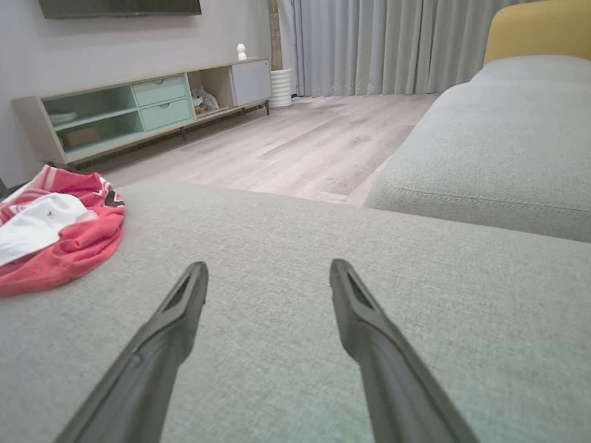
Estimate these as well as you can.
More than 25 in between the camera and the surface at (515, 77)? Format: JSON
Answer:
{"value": true}
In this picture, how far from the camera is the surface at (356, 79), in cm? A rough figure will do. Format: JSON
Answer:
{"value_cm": 358}
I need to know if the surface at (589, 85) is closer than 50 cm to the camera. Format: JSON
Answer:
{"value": false}
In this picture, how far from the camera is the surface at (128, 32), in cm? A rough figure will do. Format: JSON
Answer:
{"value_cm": 211}
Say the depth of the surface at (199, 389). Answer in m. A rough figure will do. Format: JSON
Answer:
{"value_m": 0.15}
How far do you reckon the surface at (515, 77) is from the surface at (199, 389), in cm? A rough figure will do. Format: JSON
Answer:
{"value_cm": 174}
